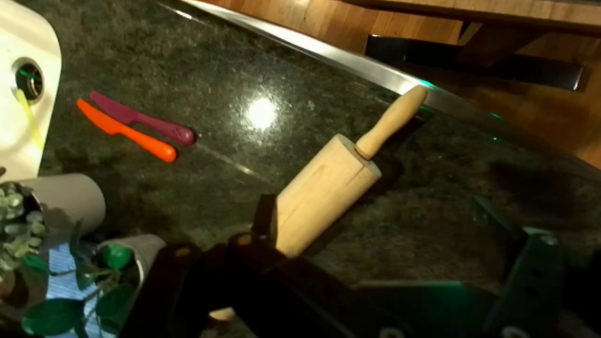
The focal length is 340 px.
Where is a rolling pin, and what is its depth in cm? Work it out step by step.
Position in the image: (341, 172)
Endpoints: (326, 144), (369, 187)
Span in pixels = sqrt((369 - 326)^2 + (187 - 144)^2) = 61 px
True span ≈ 6.1 cm
Depth = focal length * true span / span in pixels = 340 * 6.1 / 61 = 34.0 cm
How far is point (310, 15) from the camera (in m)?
1.304
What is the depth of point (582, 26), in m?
0.454
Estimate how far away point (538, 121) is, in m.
1.146
